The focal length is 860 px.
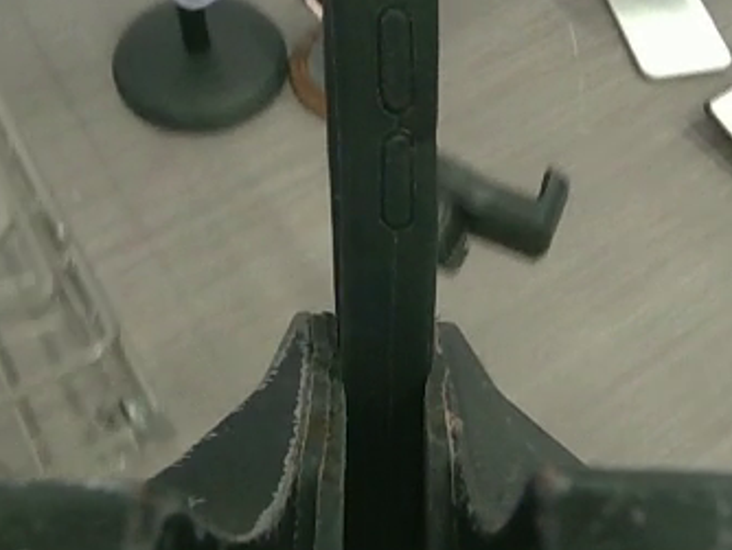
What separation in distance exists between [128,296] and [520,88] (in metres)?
0.280

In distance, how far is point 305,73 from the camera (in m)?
0.551

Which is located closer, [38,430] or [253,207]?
[38,430]

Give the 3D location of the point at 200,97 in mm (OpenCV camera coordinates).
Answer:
(-102, -109, 530)

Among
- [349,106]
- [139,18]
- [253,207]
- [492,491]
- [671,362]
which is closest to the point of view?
[492,491]

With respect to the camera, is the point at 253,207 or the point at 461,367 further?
the point at 253,207

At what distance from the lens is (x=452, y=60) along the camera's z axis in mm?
571

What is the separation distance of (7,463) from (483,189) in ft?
0.985

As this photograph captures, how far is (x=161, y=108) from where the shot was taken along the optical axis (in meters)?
0.528

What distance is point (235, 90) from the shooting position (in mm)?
534

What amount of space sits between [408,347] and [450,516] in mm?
36

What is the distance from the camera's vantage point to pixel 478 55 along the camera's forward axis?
0.573 meters

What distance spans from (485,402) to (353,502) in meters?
0.026

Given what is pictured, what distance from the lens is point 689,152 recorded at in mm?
537

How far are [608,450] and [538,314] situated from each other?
8.3 centimetres

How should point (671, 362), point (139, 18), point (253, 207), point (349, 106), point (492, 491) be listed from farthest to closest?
point (139, 18) > point (253, 207) > point (671, 362) > point (349, 106) > point (492, 491)

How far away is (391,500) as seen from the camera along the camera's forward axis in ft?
0.392

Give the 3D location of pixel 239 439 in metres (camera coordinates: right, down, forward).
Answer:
(-0.014, 0.018, 0.094)

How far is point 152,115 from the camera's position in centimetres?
53.1

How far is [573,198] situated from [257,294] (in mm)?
198

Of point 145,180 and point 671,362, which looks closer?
point 671,362

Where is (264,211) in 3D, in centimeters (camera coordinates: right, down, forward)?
(-6.0, -3.8, 51.1)

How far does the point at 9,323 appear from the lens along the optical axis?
471 millimetres
